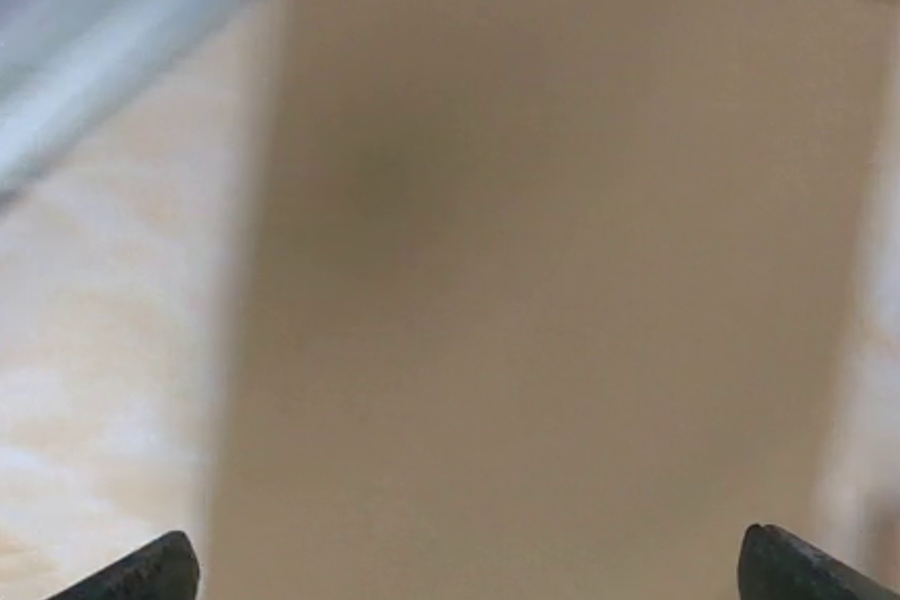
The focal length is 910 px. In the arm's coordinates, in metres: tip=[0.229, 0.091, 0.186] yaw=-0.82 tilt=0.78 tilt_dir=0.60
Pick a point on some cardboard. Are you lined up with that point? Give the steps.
Cardboard: pixel (577, 118)
Where the gripper would land if lowered straight down: (413, 460)
Error right in the image: about 0.046 m
Error up in the image: about 0.096 m
Image right, in the arm's axes = (cos(yaw), sin(yaw)) = (cos(-0.82), sin(-0.82)) = (0.682, -0.731)
Image up, in the arm's axes = (-sin(yaw), cos(yaw)) = (0.731, 0.682)
Move = error right * image right + error up * image up = 0.046 * (0.682, -0.731) + 0.096 * (0.731, 0.682) = (0.102, 0.032) m
New position = tip + move = (0.229, 0.091) + (0.102, 0.032) = (0.331, 0.123) m
Distance to move = sqrt(0.102^2 + 0.032^2) = 0.107 m
Lined up (within 0.02 m)? 0.107 >= 0.02, so no
